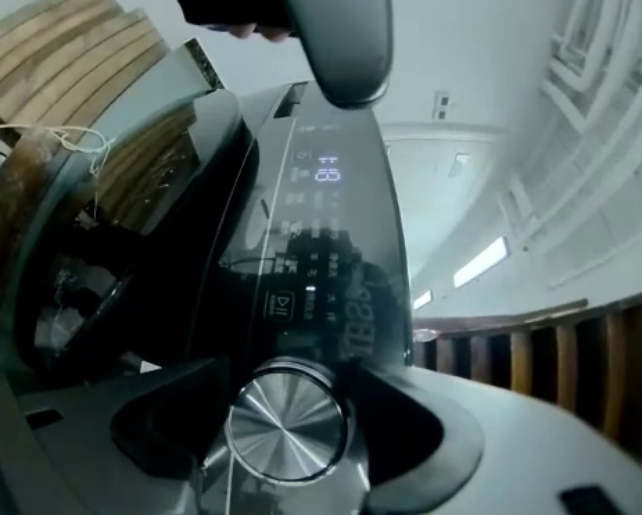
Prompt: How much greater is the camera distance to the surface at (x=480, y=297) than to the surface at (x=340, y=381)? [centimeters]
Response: 225.6

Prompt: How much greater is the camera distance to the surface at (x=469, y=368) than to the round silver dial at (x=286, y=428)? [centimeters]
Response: 113.3

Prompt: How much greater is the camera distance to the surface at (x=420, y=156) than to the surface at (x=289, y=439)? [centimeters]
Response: 151.2

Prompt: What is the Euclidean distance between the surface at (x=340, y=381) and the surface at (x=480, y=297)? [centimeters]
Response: 305.3

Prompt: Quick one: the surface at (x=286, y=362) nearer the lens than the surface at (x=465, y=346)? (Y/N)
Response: Y

